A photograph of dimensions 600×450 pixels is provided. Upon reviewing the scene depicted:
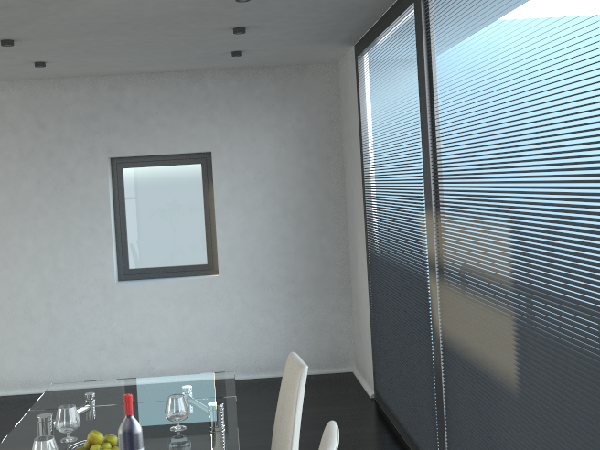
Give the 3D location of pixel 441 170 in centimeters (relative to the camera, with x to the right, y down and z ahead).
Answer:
(70, -27, 408)

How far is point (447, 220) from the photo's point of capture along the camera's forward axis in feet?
12.9

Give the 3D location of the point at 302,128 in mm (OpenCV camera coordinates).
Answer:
(19, -842, 7059)

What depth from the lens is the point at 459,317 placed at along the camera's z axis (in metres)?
3.83

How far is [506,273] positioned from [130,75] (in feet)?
15.1

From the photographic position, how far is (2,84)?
6796mm

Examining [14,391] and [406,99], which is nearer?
[406,99]

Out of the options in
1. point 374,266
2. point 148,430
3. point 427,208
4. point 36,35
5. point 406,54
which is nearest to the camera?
point 148,430

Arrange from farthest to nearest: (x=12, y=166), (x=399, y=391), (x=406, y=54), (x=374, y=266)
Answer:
1. (x=12, y=166)
2. (x=374, y=266)
3. (x=399, y=391)
4. (x=406, y=54)

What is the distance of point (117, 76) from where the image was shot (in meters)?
6.89

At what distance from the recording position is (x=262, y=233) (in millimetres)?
7070

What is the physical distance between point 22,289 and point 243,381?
207cm

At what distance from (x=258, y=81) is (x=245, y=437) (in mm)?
3074

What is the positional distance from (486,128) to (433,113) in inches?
31.9

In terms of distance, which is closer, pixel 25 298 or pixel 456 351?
pixel 456 351

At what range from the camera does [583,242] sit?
2479mm

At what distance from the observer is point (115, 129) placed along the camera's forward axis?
22.7 feet

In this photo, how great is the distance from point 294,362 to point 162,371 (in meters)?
3.89

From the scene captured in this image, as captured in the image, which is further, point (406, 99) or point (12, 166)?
point (12, 166)

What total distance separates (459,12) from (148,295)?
425 centimetres

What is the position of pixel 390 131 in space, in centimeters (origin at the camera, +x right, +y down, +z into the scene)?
(57, -59, 516)

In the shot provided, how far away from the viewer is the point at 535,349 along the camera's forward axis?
2918mm

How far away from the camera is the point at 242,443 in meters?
5.36
